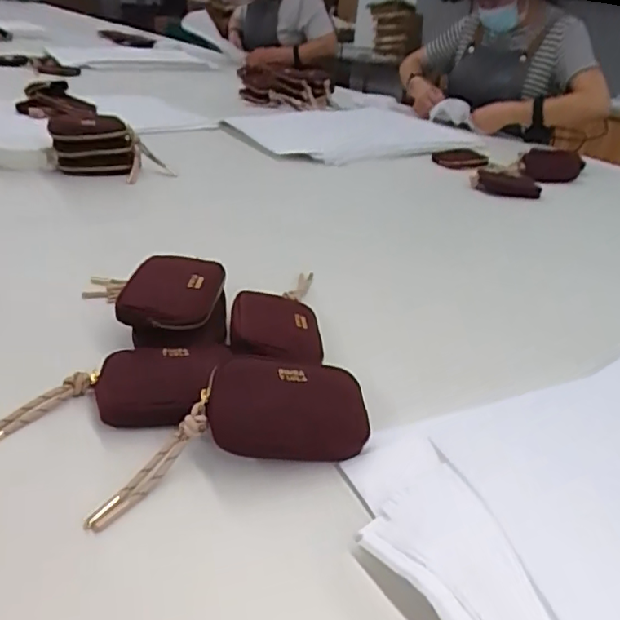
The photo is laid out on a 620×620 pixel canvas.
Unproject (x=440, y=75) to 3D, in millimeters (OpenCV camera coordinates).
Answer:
(388, -694, 1682)

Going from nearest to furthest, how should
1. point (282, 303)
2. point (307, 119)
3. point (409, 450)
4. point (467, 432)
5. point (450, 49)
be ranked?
point (409, 450), point (467, 432), point (282, 303), point (307, 119), point (450, 49)

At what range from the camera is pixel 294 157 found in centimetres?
108.5

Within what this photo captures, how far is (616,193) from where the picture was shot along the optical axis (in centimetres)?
113.9

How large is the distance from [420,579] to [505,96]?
55.16 inches

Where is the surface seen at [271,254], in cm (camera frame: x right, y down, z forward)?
(-8.3, -11.8, 122.2)

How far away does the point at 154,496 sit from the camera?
0.371 metres

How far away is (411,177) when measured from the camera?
1168 millimetres

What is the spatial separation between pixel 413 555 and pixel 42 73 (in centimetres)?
148.4

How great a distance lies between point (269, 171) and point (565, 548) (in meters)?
0.802

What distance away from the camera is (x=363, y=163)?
1128 mm

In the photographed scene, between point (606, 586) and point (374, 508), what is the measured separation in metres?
0.272

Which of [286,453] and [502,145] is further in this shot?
[502,145]

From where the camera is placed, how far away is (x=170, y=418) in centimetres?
42.1

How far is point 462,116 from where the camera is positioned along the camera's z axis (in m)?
1.489

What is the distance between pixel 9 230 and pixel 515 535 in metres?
0.790

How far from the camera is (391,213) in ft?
3.934

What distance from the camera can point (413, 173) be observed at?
3.818ft

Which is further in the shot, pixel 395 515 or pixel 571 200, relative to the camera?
pixel 571 200

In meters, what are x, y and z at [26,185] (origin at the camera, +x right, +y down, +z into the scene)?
(-0.402, -0.177, 0.806)

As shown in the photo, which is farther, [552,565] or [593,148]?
[593,148]

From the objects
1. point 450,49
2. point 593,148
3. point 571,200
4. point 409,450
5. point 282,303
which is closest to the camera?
point 409,450

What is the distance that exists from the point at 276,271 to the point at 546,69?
0.908m
